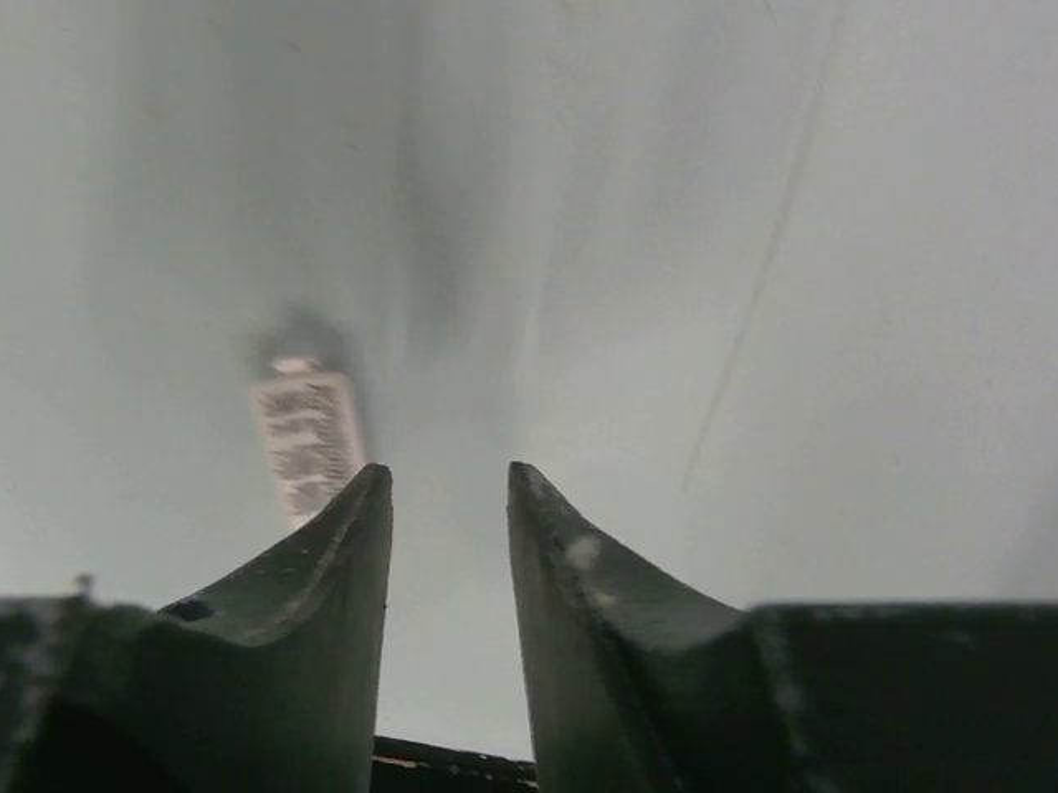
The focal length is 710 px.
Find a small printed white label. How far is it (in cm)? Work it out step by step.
Pixel: (303, 403)
Edge pixels: (268, 458), (359, 434)
Size in the image = sqrt((359 - 268)^2 + (458 - 434)^2) = 94 px
Real size: about 2.4 cm
Distance = focal length * real size / size in the image = 710 * 2.4 / 94 = 18.1 cm
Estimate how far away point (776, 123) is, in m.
0.147
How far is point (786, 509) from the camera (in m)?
0.175
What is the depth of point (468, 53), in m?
0.145
